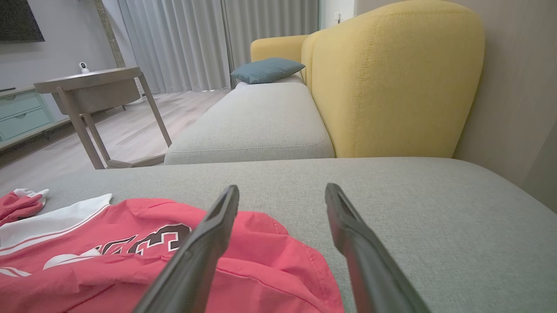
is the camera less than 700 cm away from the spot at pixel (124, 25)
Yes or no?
yes
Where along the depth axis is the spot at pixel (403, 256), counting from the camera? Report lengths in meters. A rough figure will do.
0.25 m
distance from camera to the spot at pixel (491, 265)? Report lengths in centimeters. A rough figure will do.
23 cm
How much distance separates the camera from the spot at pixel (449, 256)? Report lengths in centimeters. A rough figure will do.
25 cm
